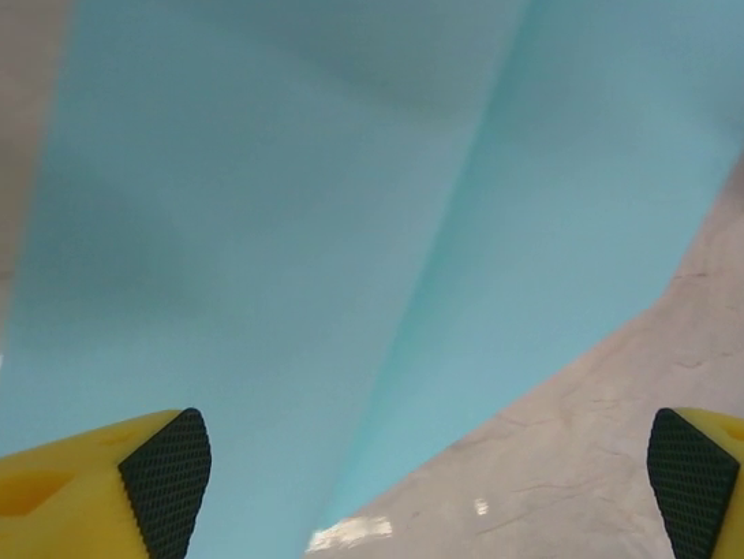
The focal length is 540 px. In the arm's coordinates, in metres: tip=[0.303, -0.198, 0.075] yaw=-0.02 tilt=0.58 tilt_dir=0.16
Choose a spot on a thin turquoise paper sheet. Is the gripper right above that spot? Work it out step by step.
Thin turquoise paper sheet: at (377, 156)
Spot straight below the gripper: (302, 304)
Offset right in the image ~ 0.023 m
Offset up in the image ~ 0.036 m
Image right, in the arm's axes = (cos(yaw), sin(yaw)) = (cos(-0.02), sin(-0.02)) = (1.000, -0.020)
Image up, in the arm's axes = (-sin(yaw), cos(yaw)) = (0.020, 1.000)
Move = offset right * image right + offset up * image up = 0.023 * (1.000, -0.020) + 0.036 * (0.020, 1.000) = (0.024, 0.036) m
New position = tip + move = (0.303, -0.198) + (0.024, 0.036) = (0.327, -0.162) m
Length of the move = sqrt(0.024**2 + 0.036**2) = 0.043 m
Lined up (within 0.02 m)? 0.043 >= 0.02, so no
